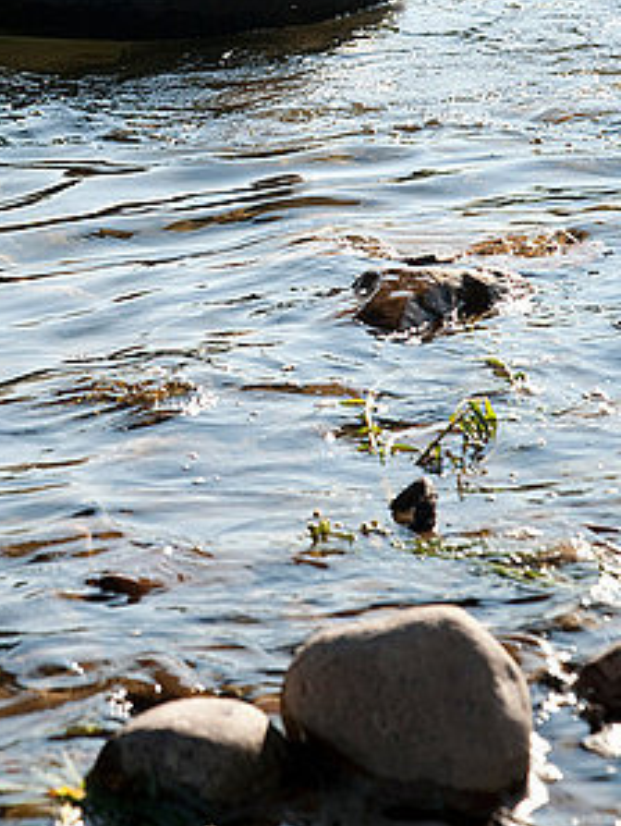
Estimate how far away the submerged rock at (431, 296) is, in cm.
509.8
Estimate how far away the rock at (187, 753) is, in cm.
325.0
